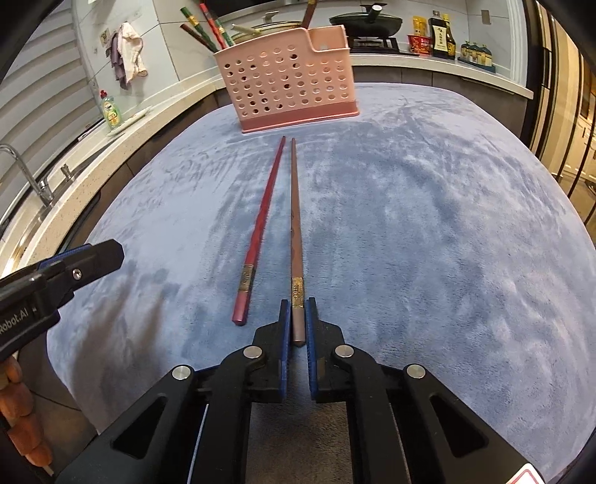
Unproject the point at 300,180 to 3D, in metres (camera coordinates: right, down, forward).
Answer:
(0.001, -0.064, 0.205)

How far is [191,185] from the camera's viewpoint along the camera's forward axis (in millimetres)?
252

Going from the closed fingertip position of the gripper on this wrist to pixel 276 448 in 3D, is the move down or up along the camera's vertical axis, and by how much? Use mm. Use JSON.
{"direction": "down", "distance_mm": 59}

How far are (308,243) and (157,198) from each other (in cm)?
22.7

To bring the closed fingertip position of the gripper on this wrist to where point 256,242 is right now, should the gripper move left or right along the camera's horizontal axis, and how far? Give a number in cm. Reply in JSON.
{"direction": "left", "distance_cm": 3.2}

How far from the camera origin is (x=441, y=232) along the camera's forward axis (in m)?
0.136

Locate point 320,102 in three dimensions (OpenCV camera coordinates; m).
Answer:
(0.030, -0.208, 0.278)

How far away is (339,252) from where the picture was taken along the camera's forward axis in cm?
14.6

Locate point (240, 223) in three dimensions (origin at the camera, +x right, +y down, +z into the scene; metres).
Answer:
(-0.049, -0.022, 0.185)

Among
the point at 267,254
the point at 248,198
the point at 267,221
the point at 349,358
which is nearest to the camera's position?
the point at 349,358

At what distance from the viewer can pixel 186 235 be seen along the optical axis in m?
0.193

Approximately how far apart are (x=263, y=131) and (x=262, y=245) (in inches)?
8.92

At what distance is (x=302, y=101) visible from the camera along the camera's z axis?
0.278 m

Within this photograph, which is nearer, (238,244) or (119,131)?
(238,244)

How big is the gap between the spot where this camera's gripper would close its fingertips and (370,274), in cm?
4.7

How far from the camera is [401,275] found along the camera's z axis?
0.414 feet

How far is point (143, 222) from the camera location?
8.97 inches

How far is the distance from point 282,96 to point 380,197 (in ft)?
0.726

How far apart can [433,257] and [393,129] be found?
0.193 metres

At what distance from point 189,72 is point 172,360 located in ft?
3.489

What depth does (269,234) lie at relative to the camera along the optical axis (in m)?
0.169

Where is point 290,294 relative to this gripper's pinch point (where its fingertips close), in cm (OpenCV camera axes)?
(-0.7, -1.0, 0.6)

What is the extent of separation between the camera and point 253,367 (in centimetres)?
6.9

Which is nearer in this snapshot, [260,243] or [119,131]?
[260,243]

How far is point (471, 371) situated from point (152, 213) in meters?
0.326

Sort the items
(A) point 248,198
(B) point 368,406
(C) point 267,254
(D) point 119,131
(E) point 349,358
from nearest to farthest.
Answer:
(B) point 368,406, (E) point 349,358, (C) point 267,254, (A) point 248,198, (D) point 119,131

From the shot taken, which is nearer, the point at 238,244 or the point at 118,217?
the point at 238,244
